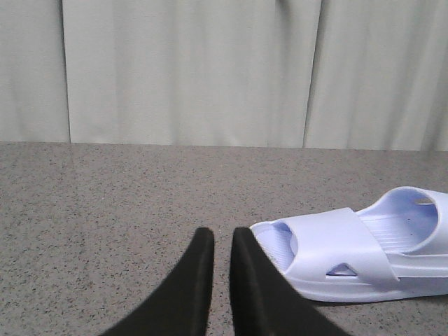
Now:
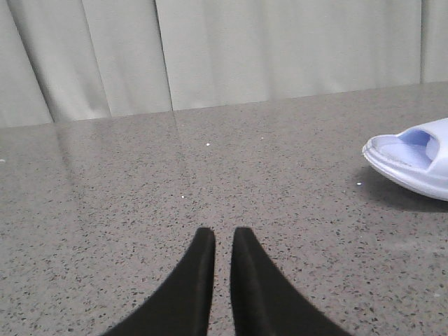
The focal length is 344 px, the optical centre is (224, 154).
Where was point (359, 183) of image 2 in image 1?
hidden
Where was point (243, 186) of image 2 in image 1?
[131, 261]
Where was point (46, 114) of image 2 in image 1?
out of view
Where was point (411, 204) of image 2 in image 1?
hidden
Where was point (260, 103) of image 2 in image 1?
[163, 147]
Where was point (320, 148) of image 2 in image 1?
[209, 216]
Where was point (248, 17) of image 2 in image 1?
[159, 66]
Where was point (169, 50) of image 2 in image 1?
[73, 83]
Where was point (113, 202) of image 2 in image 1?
out of view
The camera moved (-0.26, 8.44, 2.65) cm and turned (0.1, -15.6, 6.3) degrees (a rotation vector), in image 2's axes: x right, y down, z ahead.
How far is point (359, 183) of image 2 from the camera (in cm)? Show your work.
In image 1: hidden, so can't triangulate
Depth by eye ≈ 32.0 cm
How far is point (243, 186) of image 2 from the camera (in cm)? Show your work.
In image 1: (131, 261)
Lens distortion: small
With the camera's turn undone = (131, 261) rotated by (-0.1, 15.6, -6.3) degrees = (238, 263)
Parallax in y = 263 - 186 = 77 px
Pixels from centre = 263 - 154 = 109 px
Depth = (focal length * move down - pixels from centre * move ahead) / parallax = (344 * 8.44 - 109 * 2.65) / 77 = (2903.36 - 288.85) / 77 = 2614.51 / 77 = 34.0 cm
